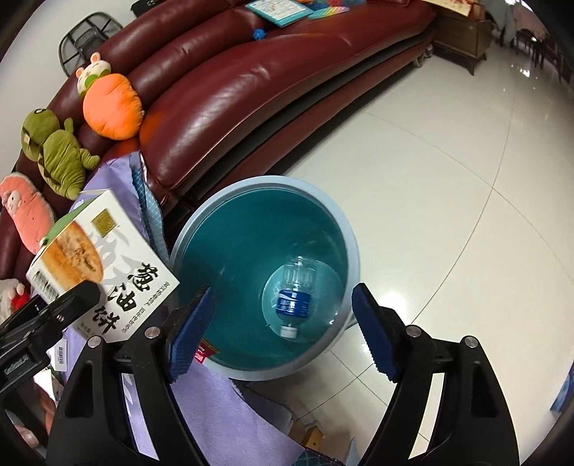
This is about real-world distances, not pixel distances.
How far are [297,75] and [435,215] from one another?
1.914 ft

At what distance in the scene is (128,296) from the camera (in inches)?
4.86

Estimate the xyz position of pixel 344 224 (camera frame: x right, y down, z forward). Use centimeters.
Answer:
(5.9, -0.6, 20.8)

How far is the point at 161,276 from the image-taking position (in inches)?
5.71

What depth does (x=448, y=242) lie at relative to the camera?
1.735ft

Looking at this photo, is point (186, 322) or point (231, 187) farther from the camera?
point (231, 187)

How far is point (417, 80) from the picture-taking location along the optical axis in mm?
840

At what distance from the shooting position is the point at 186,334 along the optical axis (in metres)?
0.076

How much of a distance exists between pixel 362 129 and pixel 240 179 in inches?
21.75

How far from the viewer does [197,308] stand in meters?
0.090

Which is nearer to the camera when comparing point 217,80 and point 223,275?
point 223,275

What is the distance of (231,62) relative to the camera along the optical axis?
1.773 feet

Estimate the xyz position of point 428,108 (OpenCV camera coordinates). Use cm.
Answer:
(67.3, -57.0, 74.6)

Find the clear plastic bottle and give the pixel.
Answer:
(294, 297)

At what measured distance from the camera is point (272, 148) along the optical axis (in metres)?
0.638

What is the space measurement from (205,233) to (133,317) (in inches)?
7.19

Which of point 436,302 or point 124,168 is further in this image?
point 436,302

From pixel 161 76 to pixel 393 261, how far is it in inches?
43.93
